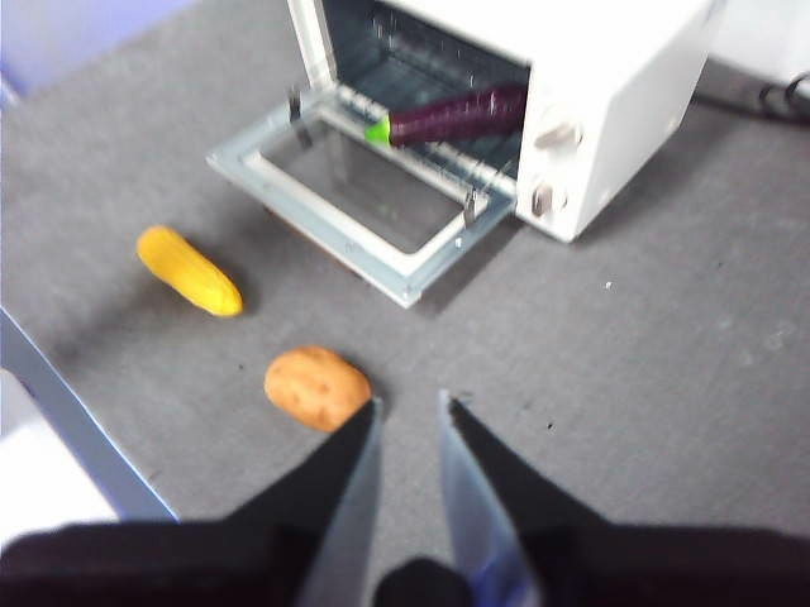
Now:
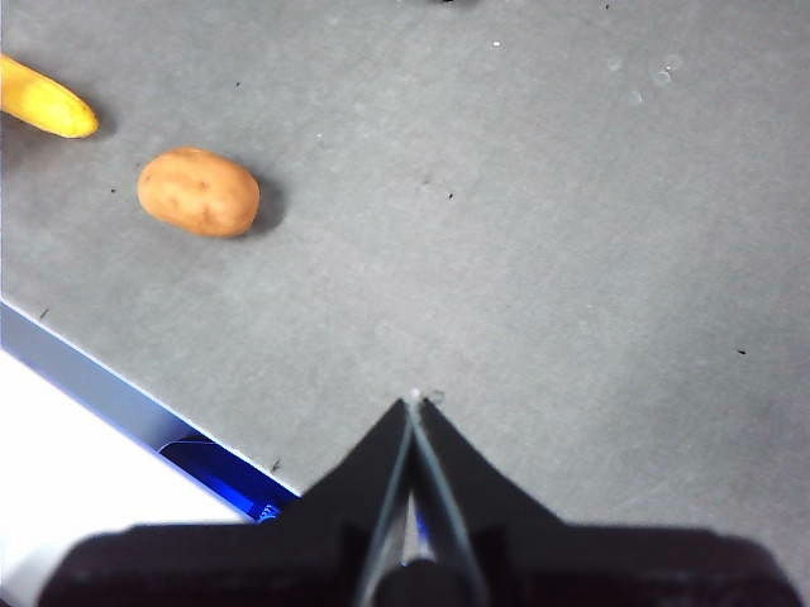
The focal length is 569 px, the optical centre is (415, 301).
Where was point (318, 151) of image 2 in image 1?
[428, 359]
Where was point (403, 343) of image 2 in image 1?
hidden
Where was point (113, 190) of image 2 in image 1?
[241, 366]
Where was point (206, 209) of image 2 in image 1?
[323, 410]
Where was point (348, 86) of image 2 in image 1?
[465, 303]
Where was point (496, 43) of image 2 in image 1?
[608, 284]
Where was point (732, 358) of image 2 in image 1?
out of view
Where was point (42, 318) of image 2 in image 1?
[151, 479]
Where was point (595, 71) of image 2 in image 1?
[705, 325]
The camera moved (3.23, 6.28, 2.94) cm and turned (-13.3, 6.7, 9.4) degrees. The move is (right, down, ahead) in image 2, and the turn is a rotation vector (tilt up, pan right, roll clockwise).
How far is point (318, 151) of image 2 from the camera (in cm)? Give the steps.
In image 1: (428, 359)
Lens distortion: small
Without the rotation = (428, 359) rotated by (13.3, -6.7, -9.4) degrees = (360, 229)
Disparity in y = 229 - 151 = 78 px
Pixels from centre = 229 - 301 = -72 px
Depth = (focal length * move down - pixels from centre * move ahead) / disparity = (569 * 6.28 - (-72) * 2.94) / 78 = (3573.32 - (-211.68)) / 78 = 3785 / 78 = 48.5 cm
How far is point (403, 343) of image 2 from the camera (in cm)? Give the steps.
In image 1: hidden, so can't triangulate
Depth: about 42.8 cm
